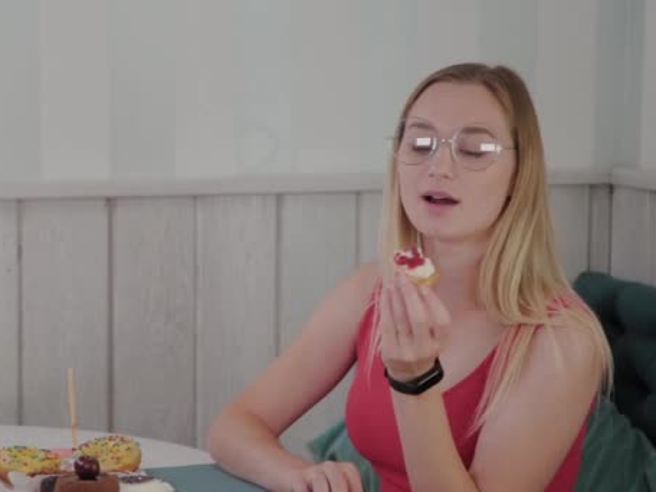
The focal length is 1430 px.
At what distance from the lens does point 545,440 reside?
2056mm

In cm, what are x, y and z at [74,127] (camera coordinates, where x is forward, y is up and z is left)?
(284, 24, 51)

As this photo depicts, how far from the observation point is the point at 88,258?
2.89m

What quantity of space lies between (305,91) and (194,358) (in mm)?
609

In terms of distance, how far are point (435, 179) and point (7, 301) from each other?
3.54ft

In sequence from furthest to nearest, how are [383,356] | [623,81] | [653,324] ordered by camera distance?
[623,81] > [653,324] > [383,356]

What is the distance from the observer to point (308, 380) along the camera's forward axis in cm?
247

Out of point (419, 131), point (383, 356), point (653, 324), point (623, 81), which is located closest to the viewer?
point (383, 356)

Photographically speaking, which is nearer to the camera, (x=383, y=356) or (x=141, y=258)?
(x=383, y=356)

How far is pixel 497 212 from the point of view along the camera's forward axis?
7.20 feet

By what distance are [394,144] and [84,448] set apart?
686mm

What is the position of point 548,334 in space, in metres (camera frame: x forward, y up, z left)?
(2.12, -0.13, -0.33)

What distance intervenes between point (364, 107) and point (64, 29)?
0.66 m

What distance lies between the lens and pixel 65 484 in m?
1.86

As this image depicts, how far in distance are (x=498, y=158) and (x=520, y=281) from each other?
19cm

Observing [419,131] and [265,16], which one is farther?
[265,16]

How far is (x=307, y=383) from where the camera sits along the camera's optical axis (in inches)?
97.3

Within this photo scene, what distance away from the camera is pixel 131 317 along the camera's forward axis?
2.94 m

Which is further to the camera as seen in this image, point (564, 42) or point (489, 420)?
point (564, 42)

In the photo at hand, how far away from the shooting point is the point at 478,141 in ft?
7.18

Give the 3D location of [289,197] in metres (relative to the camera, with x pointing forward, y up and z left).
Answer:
(3.01, 0.10, 0.08)

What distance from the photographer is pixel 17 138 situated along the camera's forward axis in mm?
2805

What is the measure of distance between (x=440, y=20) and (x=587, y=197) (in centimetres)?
53
